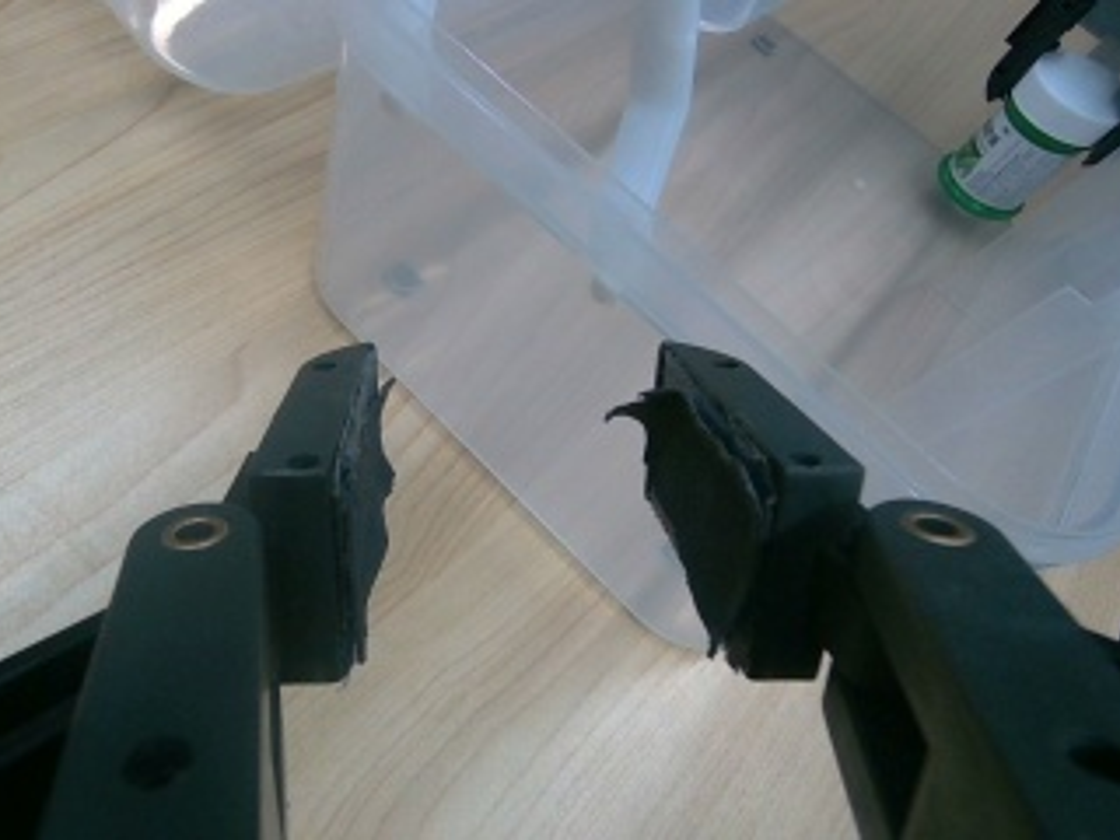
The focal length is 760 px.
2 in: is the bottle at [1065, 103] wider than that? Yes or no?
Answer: no
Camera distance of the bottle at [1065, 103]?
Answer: The bottle at [1065, 103] sits about 0.285 m away.
